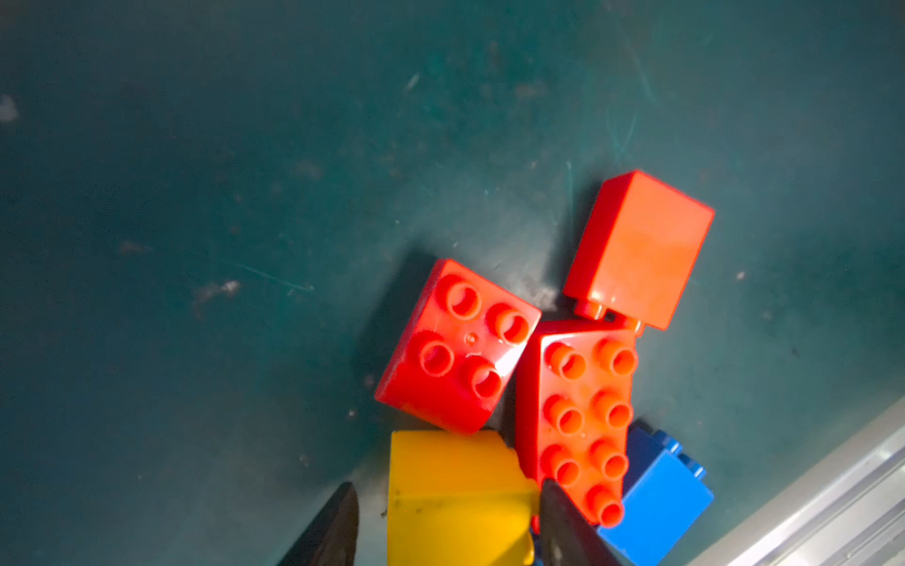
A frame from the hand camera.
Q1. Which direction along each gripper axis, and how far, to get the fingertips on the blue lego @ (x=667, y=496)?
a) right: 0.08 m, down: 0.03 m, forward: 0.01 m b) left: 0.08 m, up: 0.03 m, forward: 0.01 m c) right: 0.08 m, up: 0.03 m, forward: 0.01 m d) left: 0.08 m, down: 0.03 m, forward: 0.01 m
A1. a

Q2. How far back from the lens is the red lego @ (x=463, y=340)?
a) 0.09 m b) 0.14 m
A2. a

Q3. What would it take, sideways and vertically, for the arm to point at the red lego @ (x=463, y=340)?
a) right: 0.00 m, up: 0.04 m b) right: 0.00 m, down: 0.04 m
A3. a

